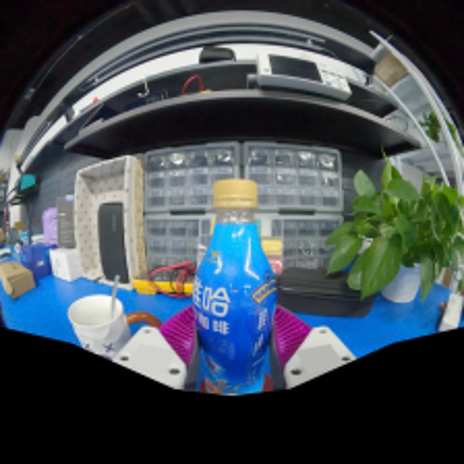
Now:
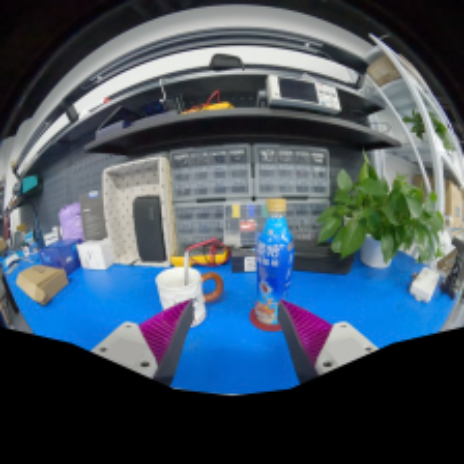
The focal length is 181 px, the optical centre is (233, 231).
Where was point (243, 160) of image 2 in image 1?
[229, 162]
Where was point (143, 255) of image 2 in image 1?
[106, 273]
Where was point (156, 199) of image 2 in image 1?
[119, 206]
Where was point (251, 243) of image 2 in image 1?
hidden
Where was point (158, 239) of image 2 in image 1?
[120, 255]
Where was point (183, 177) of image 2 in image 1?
[157, 182]
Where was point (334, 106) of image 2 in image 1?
[342, 88]
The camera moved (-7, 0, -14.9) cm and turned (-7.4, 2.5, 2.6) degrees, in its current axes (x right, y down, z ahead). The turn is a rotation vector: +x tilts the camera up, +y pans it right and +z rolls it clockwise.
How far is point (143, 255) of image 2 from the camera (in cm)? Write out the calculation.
Match in image 1: (106, 273)
Lens distortion: too large to triangulate
Estimated depth ≈ 56.2 cm
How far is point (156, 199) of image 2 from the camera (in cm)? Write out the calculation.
Match in image 1: (119, 206)
Lens distortion: too large to triangulate
Estimated depth ≈ 51.3 cm
